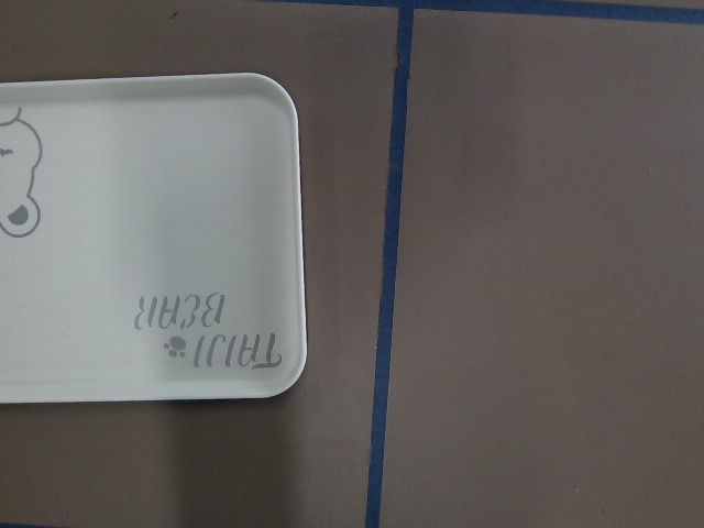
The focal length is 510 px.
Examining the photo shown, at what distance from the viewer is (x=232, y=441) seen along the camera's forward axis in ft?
1.22

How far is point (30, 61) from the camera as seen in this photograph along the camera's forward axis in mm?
352

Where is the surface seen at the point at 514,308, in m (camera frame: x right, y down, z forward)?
(0.114, 0.033, 0.362)

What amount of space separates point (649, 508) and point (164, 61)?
47.3 cm

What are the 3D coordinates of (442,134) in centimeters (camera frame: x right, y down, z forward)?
(6.2, -8.8, 35.2)

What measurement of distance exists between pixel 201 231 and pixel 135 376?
11.6 centimetres

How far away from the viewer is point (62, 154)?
356 mm

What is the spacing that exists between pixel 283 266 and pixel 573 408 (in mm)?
232

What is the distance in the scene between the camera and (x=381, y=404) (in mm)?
368

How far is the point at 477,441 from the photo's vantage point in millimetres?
370

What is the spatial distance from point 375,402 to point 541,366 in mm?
122

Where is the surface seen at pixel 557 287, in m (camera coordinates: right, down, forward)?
(0.144, 0.018, 0.360)

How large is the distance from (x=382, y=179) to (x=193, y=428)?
226 mm

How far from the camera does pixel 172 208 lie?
14.09 inches

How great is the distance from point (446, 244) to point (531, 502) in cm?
20.0

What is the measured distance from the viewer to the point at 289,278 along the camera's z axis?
360mm

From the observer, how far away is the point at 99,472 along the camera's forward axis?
0.38m

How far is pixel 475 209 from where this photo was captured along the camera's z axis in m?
0.36
